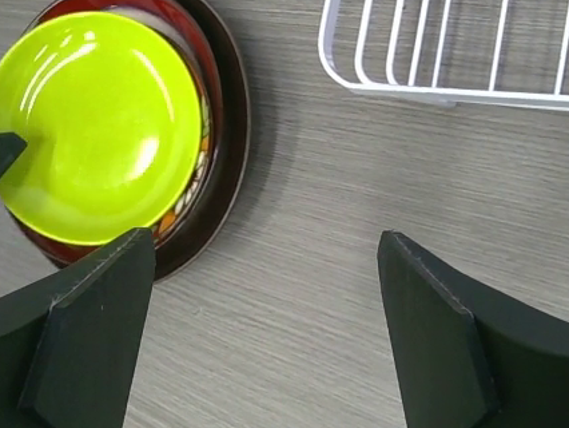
Is the lime green plate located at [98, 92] still farther away than 10 inches along the line the tool tip is pointing? (Y/N) N
sideways move needed to align with the lime green plate? Left: 4.5 inches
